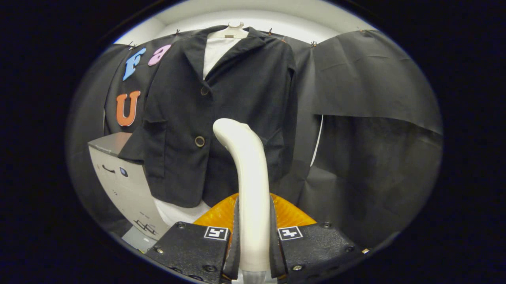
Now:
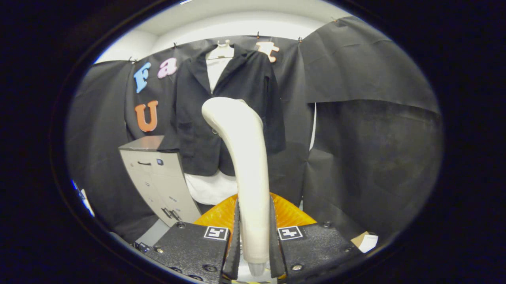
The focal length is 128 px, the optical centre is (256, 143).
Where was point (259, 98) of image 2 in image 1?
[279, 95]
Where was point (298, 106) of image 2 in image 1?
[302, 117]
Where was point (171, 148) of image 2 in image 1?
[134, 157]
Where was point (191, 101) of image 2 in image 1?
[168, 88]
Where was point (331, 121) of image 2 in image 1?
[341, 138]
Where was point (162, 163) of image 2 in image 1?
[126, 174]
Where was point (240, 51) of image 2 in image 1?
[257, 33]
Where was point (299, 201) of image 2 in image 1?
hidden
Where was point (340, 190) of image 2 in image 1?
[341, 214]
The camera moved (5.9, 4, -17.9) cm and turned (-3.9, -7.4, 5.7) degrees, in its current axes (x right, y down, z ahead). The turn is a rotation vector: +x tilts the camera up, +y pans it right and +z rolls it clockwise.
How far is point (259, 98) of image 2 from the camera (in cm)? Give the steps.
Same point in image 1: (279, 95)
Lens distortion: too large to triangulate
Depth ~ 44.0 cm
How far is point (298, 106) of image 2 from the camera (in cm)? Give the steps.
Same point in image 1: (302, 117)
Lens distortion: too large to triangulate
Depth ~ 92.3 cm
